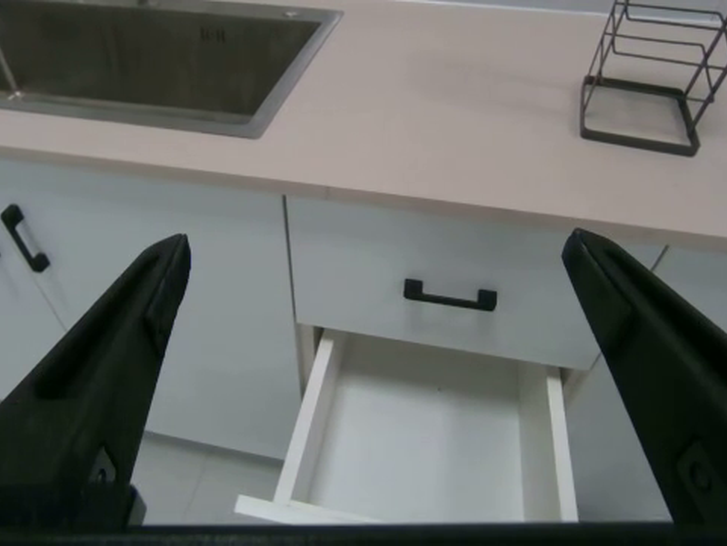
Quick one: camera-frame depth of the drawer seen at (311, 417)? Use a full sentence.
Along the camera's viewing axis, the drawer seen at (311, 417) is 60.7 centimeters out.

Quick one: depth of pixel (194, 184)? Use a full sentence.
Along the camera's viewing axis, pixel (194, 184) is 51.5 centimeters out.

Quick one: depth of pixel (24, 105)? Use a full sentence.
Along the camera's viewing axis, pixel (24, 105) is 57.7 centimeters out.

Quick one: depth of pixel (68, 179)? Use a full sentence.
Along the camera's viewing axis, pixel (68, 179) is 54.1 centimeters out.

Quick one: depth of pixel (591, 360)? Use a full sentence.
Along the camera's viewing axis, pixel (591, 360) is 61.0 centimeters out.

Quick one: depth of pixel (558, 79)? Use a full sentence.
Along the camera's viewing axis, pixel (558, 79) is 68.1 centimeters out.

